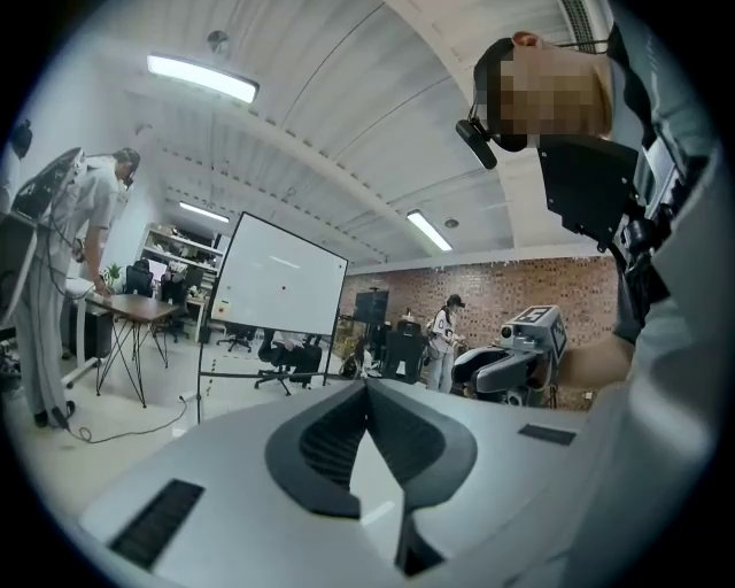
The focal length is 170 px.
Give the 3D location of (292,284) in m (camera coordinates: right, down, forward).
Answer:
(-0.882, -0.049, 1.851)

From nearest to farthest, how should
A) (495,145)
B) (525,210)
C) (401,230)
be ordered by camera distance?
(495,145) < (525,210) < (401,230)

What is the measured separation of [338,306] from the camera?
2.366m

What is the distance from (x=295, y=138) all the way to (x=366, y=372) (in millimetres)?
4277

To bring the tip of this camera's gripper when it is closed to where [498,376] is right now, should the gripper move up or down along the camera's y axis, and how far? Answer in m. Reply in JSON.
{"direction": "down", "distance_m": 0.052}

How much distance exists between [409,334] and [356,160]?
2.946m

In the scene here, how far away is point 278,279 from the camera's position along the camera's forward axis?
1724 mm

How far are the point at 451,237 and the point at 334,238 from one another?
10.777ft

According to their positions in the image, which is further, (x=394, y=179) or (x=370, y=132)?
(x=394, y=179)

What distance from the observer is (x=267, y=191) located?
3.346 metres

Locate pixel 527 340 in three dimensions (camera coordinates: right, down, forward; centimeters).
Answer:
(24.3, 8.1, 21.1)

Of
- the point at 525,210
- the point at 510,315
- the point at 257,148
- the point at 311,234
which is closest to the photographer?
the point at 257,148

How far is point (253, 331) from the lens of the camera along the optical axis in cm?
419.6

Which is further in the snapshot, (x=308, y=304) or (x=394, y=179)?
(x=394, y=179)

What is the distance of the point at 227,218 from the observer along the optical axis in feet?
12.377

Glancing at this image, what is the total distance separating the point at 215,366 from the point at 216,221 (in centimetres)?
503.2

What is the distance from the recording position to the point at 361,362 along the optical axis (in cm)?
336.9

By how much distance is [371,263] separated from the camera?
21.669 feet

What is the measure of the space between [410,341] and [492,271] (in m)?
2.731

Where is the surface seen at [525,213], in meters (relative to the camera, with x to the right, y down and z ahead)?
(2.959, -1.452, 2.527)

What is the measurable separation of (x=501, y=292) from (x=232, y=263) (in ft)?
15.454

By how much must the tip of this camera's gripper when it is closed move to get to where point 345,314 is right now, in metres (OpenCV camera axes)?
(-1.034, 0.959, 6.681)

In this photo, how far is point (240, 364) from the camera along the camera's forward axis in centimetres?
261.0

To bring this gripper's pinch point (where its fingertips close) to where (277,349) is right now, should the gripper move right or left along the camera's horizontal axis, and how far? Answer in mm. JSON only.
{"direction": "left", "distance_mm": 1304}

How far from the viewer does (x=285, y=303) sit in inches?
70.04

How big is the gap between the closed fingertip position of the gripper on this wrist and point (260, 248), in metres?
1.906

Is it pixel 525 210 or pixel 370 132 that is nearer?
pixel 370 132
